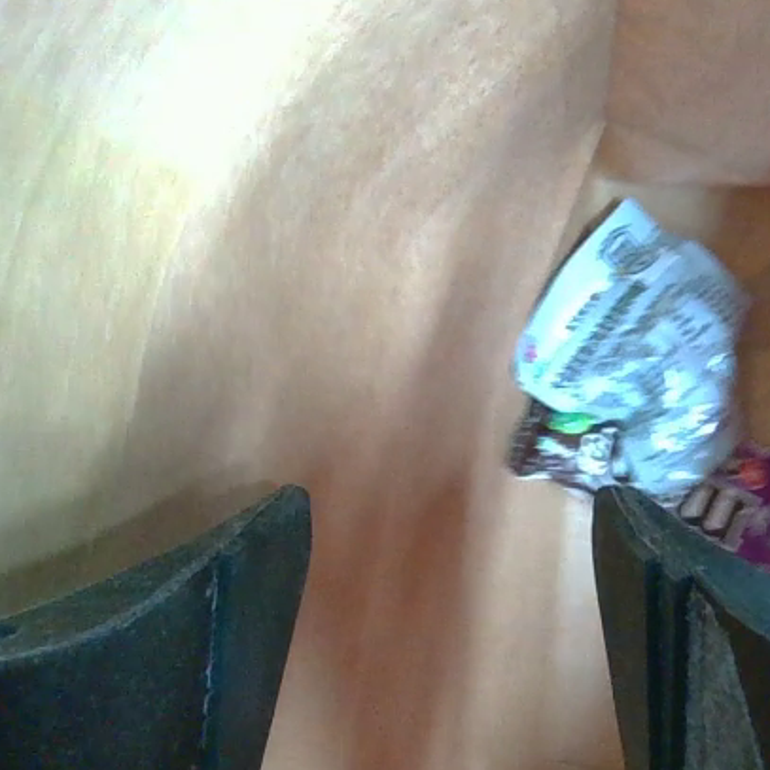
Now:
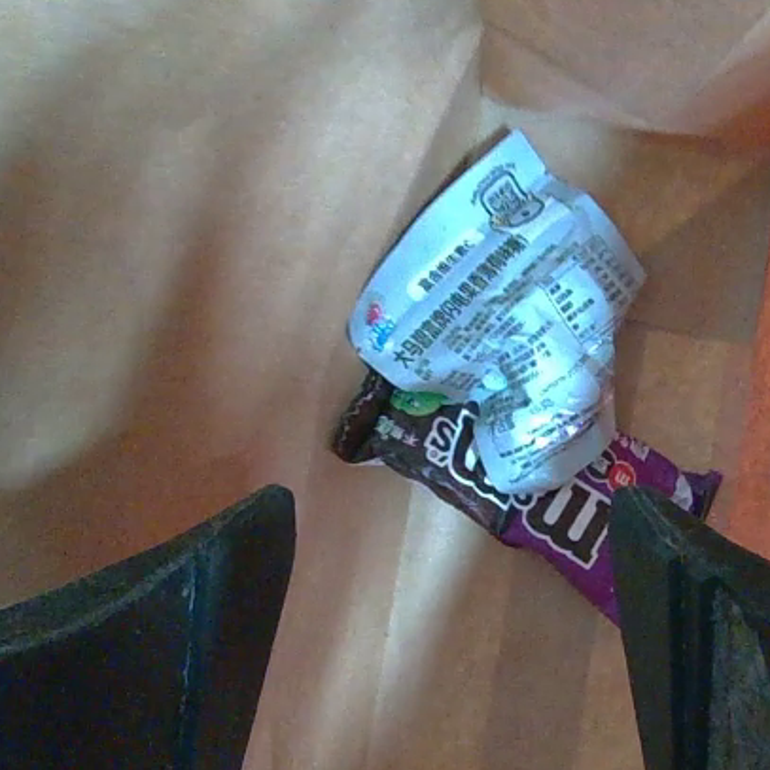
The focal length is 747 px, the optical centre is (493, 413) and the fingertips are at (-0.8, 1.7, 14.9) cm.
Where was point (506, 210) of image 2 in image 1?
[626, 262]
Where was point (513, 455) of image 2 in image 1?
[654, 458]
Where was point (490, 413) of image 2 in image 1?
[633, 425]
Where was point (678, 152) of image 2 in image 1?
[767, 199]
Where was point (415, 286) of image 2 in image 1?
[562, 329]
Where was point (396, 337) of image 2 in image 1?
[551, 370]
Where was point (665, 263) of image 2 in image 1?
[767, 289]
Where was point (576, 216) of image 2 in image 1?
[686, 259]
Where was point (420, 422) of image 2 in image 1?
[577, 439]
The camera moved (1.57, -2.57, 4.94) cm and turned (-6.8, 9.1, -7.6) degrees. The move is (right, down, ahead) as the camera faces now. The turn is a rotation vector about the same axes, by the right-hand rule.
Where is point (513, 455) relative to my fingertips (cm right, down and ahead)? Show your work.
In image 1: (654, 458)
Lens distortion: small
Without the rotation = (654, 458) rotated by (6.8, -9.1, 7.6) degrees = (532, 382)
Parallax in y = 382 - 455 = -73 px
Pixels from centre = 382 - 413 = -31 px
Depth = (focal length · move down - pixels from centre · move ahead) / parallax = (747 · (-2.57) - (-31) · 4.94) / (-73) = (-1919.79 - (-153.14)) / (-73) = -1766.65 / (-73) = 24.2 cm
Right of the camera = (x - centre x) · depth / focal length = (513 - 493) · 24.2 / 747 = 0.6 cm
Down from the camera = (y - centre y) · depth / focal length = (455 - 413) · 24.2 / 747 = 1.4 cm
From the fingertips = (right, down, depth) - fingertips = (0.6, 1.4, 24.2) - (-0.8, 1.7, 14.9) = (1.4, -0.3, 9.3) cm
Between the fingers? no
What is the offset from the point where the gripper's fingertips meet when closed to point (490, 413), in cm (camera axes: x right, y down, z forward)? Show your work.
In image 1: (633, 425)
Lens distortion: small
Without the rotation = (633, 425) rotated by (6.8, -9.1, 7.6) degrees = (516, 347)
Parallax in y = 347 - 413 = -66 px
Pixels from centre = 347 - 413 = -66 px
Depth = (focal length · move down - pixels from centre · move ahead) / parallax = (747 · (-2.57) - (-66) · 4.94) / (-66) = (-1919.79 - (-326.04)) / (-66) = -1593.75 / (-66) = 24.1 cm
Right of the camera = (x - centre x) · depth / focal length = (490 - 493) · 24.1 / 747 = -0.1 cm
Down from the camera = (y - centre y) · depth / focal length = (413 - 413) · 24.1 / 747 = 0.0 cm
From the fingertips = (right, down, depth) - fingertips = (-0.1, 0.0, 24.1) - (-0.8, 1.7, 14.9) = (0.7, -1.7, 9.2) cm
Between the fingers? no
